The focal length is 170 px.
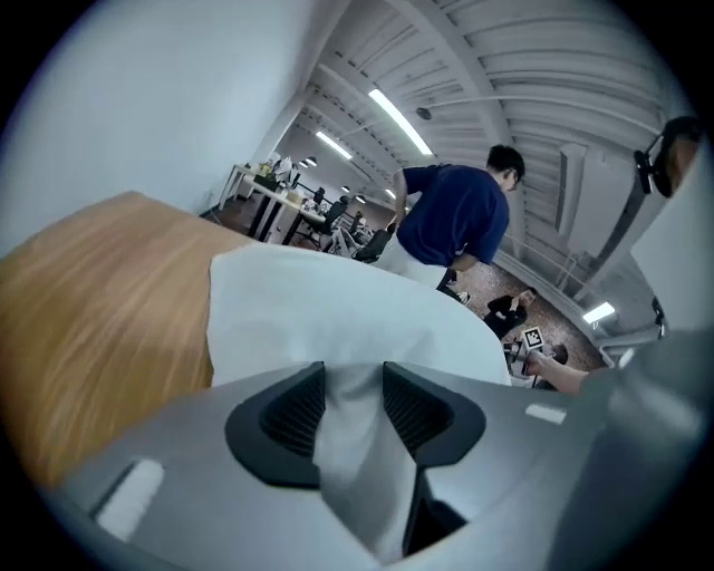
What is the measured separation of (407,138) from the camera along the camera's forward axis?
9.144 ft

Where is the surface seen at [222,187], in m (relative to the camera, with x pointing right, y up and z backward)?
(-1.897, 1.360, -1.840)

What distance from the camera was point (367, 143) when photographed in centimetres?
365.4

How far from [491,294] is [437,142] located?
384.3cm

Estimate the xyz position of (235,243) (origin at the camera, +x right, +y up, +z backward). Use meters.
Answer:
(-0.269, 0.088, -0.327)

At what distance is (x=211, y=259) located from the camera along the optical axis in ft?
0.785

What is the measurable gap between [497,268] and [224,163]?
604.8cm

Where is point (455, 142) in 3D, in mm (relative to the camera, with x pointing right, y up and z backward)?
(1640, 2311, -2029)

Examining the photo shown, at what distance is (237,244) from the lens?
32.6 centimetres

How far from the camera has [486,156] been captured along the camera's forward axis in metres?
1.828

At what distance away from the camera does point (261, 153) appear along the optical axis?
2676 mm

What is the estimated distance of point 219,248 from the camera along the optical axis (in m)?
0.275

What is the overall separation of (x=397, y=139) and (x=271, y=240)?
3449 millimetres

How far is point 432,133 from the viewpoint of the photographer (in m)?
2.181

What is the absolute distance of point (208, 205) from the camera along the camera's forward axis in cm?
161.5
